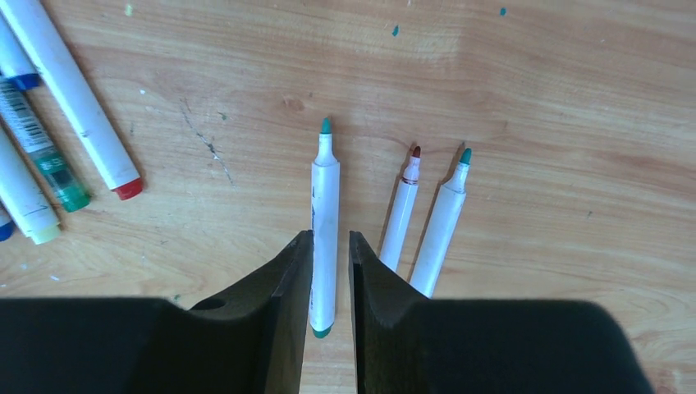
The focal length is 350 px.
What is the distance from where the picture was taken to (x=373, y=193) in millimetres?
170

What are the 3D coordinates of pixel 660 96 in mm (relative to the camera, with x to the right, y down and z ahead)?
(147, -46, 163)

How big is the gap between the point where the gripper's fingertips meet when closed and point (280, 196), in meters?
0.036

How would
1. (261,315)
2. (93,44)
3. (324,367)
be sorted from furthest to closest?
(324,367) → (93,44) → (261,315)

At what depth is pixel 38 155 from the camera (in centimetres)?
14.6

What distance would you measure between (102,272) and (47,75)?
94 mm

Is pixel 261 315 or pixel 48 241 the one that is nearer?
pixel 261 315

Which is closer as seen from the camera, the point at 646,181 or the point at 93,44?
the point at 93,44

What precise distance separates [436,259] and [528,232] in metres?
0.052

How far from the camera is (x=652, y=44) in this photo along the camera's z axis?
15.5cm

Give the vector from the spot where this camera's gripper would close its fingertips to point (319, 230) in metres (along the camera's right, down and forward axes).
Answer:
(-0.006, -0.003, 0.016)

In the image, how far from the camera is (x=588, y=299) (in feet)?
0.655

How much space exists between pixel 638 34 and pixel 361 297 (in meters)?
0.171

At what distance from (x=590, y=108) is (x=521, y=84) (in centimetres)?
3.7

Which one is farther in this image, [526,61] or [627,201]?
[627,201]

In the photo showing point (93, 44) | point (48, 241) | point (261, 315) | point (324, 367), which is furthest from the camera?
point (324, 367)

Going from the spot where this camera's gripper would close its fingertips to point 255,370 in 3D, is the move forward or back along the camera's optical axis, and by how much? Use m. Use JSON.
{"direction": "back", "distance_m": 0.088}

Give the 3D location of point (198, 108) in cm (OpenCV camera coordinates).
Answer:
(-6.3, -3.7, 15.2)

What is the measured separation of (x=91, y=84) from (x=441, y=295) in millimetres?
194

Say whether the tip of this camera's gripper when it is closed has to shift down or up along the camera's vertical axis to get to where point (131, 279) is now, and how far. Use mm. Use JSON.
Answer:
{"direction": "down", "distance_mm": 23}

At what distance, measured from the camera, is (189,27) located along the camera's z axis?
141 mm

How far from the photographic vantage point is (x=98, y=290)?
178 millimetres

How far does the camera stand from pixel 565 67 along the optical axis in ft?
0.512

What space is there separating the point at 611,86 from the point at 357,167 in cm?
12.2

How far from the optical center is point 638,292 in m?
0.200

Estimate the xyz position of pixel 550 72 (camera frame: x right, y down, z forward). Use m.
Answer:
(0.092, -0.055, 0.156)

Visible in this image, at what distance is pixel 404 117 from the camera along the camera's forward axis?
0.159 meters
